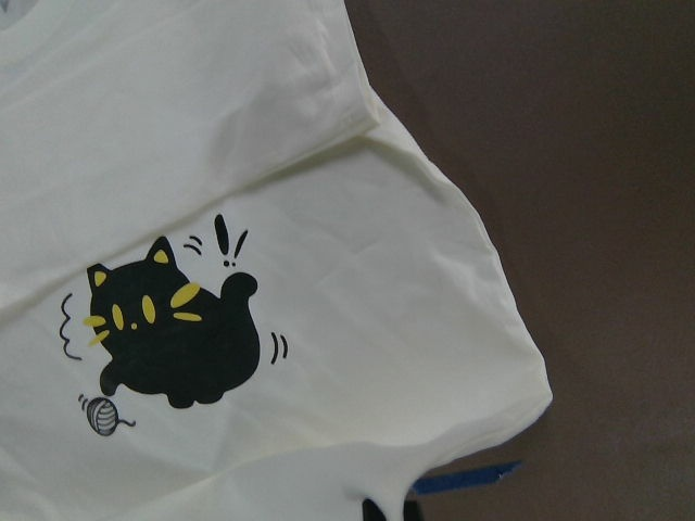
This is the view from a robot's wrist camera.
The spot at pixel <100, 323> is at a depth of 37.7 cm.
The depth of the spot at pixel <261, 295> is 33.3 cm.
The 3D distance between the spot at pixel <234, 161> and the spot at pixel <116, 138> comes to 9.8 cm.
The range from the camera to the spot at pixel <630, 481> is 27.8 cm.
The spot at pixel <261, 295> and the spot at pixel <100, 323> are 13.8 cm apart.
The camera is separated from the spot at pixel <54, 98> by 37.1 cm.
